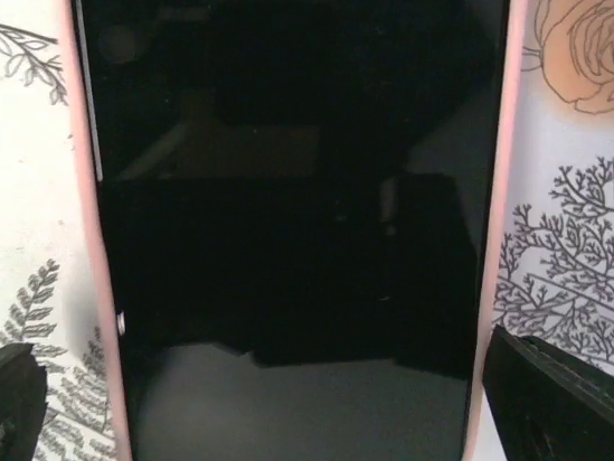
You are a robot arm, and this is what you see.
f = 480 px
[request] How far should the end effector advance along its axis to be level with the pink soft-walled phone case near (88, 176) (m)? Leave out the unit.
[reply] 0.014
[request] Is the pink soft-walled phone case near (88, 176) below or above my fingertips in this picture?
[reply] above
